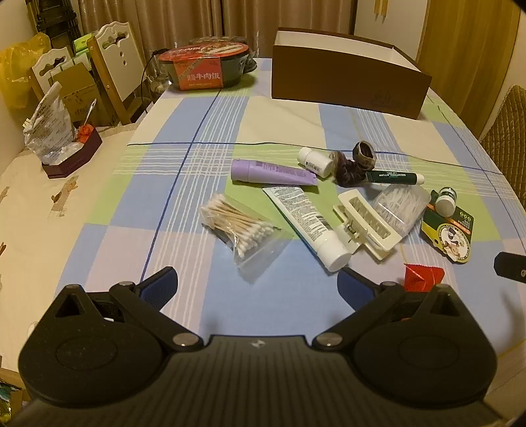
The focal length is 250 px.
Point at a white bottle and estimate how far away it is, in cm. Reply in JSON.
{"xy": [311, 159], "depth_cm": 32.1}
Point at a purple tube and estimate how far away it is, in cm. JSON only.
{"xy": [249, 171], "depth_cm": 30.1}
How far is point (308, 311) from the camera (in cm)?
21.4
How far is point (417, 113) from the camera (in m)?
0.436
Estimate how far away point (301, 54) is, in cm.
38.7
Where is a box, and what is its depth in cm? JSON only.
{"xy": [325, 67], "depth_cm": 40.0}
